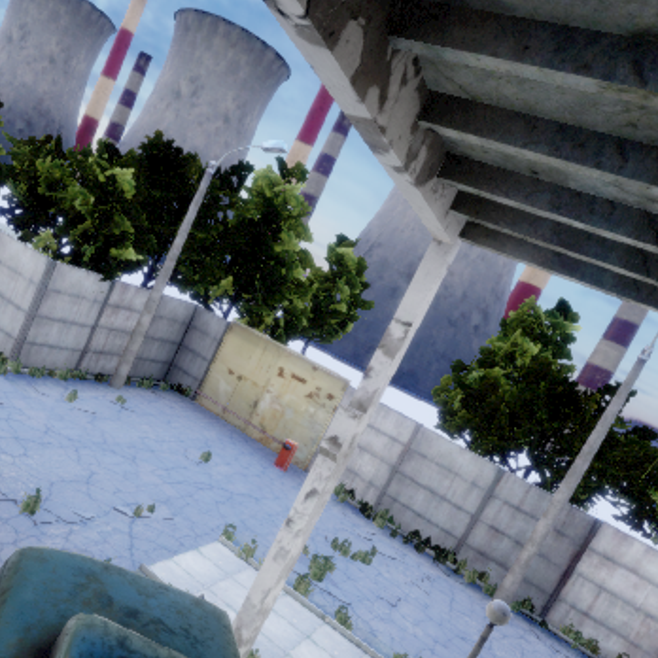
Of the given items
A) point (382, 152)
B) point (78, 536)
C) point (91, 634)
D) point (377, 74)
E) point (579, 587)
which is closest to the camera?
point (91, 634)

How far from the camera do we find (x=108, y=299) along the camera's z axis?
67.9 ft

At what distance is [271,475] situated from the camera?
20.7 meters

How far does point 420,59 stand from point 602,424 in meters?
16.5

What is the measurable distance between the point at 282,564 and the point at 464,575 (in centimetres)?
1350

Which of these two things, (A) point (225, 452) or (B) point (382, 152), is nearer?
(B) point (382, 152)

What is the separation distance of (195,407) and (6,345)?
27.8 ft

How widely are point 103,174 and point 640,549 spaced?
2112cm

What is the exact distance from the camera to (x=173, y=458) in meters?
17.6

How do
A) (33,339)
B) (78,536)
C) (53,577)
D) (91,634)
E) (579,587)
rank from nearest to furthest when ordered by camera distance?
(91,634), (53,577), (78,536), (33,339), (579,587)

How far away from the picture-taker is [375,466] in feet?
73.6

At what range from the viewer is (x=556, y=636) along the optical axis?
768 inches

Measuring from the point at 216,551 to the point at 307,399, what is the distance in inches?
421

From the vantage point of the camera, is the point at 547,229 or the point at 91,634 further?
the point at 547,229

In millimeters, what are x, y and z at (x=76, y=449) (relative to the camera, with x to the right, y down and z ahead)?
(-6593, 3141, 14710)

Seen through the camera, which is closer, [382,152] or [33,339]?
[382,152]

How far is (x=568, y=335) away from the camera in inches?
1372

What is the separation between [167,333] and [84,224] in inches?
251

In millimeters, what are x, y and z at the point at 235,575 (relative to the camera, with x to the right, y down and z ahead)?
(-2080, 5388, 12704)

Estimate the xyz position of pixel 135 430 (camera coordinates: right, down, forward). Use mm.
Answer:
(-6190, 3231, 18249)

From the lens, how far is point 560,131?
5.54 meters

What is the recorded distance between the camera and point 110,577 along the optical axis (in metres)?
3.96

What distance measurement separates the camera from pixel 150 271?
84.5ft
